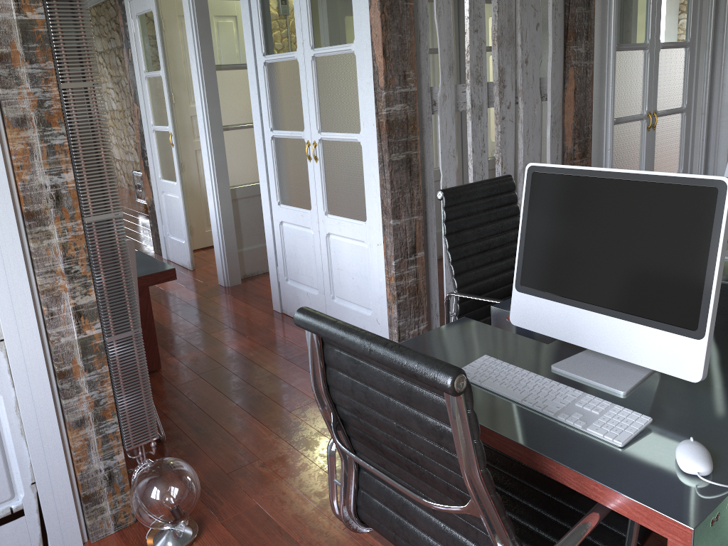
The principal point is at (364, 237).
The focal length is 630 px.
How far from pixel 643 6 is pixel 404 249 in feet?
7.31

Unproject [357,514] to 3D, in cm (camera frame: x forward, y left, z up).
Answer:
(145, 1, -64)

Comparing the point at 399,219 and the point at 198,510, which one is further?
the point at 399,219

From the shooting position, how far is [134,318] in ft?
6.80

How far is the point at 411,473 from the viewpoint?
3.96 ft

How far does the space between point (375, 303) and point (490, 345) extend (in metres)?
1.63

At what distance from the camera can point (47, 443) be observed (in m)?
1.98

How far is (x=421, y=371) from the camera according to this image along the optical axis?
3.16 ft

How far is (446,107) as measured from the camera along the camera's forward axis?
9.07 ft

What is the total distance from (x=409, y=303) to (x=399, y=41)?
1.10m

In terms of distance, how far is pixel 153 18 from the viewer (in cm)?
483

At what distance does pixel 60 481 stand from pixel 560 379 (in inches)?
63.2

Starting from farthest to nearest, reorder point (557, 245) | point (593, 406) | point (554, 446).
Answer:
point (557, 245) → point (593, 406) → point (554, 446)

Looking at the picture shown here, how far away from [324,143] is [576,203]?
2080mm

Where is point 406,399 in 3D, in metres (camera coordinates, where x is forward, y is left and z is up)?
(1.08, -0.07, -0.28)

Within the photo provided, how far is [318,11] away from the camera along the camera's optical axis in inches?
125

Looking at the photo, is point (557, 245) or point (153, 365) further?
point (153, 365)

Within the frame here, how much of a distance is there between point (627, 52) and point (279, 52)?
1.99 meters

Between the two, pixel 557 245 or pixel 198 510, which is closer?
pixel 557 245

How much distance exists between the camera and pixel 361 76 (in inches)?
118

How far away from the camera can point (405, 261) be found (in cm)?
269

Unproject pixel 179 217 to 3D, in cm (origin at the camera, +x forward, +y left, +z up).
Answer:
(523, 153, 17)

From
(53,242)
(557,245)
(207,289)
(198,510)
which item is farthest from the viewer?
(207,289)
